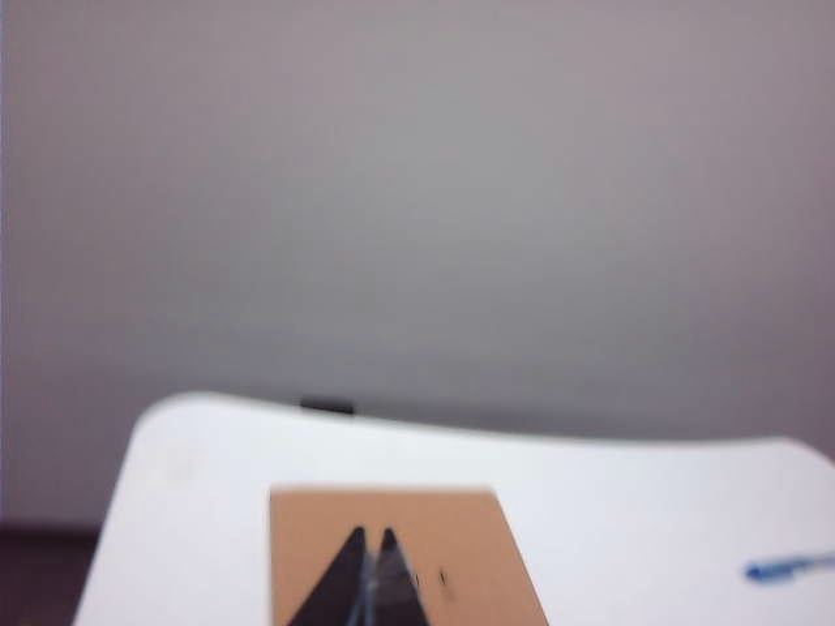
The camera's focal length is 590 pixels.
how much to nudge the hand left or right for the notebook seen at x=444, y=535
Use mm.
right 18
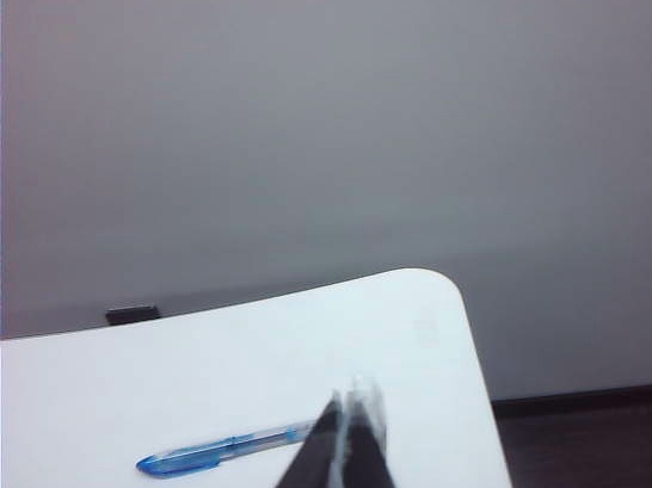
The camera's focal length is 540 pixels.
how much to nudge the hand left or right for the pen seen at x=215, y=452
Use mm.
left 115
